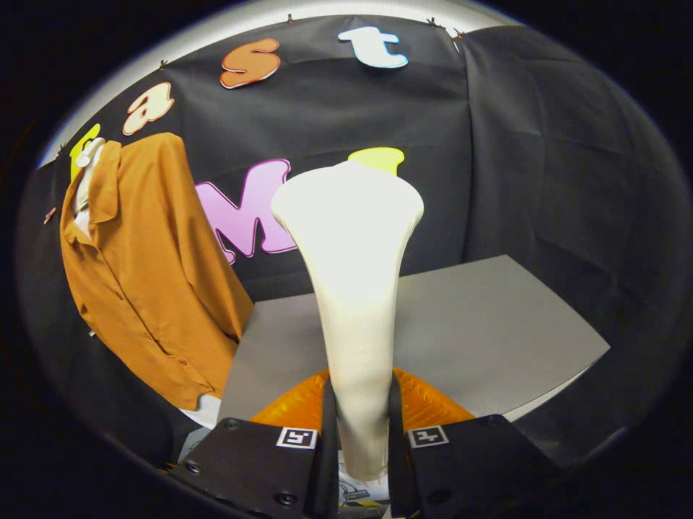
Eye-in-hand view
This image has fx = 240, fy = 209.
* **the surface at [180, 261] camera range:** 25.7cm
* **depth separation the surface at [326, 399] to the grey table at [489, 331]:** 15.4cm
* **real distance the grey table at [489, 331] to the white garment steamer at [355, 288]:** 24.6cm
